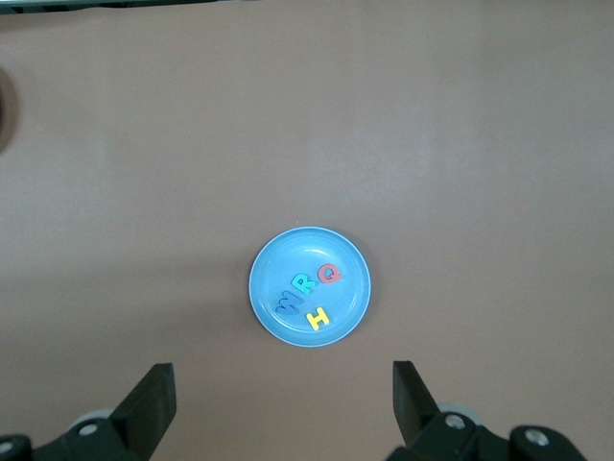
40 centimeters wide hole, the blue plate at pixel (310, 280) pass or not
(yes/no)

yes

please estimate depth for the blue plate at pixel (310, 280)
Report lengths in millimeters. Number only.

621

